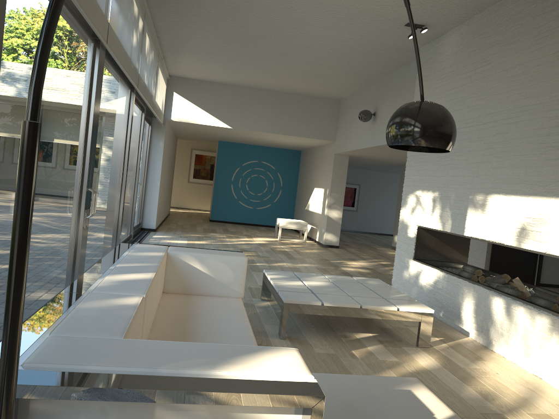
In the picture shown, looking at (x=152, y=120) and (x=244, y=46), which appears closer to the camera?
(x=244, y=46)

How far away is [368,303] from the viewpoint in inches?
152

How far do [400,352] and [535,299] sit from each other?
121 centimetres

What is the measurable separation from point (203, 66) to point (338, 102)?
9.86ft

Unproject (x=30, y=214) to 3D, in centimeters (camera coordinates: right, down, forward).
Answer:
(-37, 2, 72)

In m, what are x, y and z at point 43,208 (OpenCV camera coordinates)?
(-1.38, 0.03, 2.84)

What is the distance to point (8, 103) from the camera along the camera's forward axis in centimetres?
218

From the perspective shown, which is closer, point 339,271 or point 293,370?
point 293,370

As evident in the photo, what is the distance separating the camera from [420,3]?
4658mm

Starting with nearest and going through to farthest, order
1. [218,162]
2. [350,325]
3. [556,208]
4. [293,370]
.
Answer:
[293,370], [556,208], [350,325], [218,162]

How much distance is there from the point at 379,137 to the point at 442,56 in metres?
2.27

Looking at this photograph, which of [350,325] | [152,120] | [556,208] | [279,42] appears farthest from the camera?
[152,120]

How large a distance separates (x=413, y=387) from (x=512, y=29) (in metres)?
3.43

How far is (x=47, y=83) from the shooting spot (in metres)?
2.68

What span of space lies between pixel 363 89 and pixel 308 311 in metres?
5.75

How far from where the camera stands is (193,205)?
16754mm

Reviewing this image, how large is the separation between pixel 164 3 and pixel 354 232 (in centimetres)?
1056

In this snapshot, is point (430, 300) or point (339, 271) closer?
point (430, 300)

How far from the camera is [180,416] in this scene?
1.24 meters

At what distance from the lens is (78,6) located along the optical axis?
9.33 feet

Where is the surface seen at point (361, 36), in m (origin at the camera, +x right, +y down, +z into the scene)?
(0.99, -2.00, 5.80)

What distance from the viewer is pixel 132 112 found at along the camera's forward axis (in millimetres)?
5557

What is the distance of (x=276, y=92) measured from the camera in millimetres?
9732
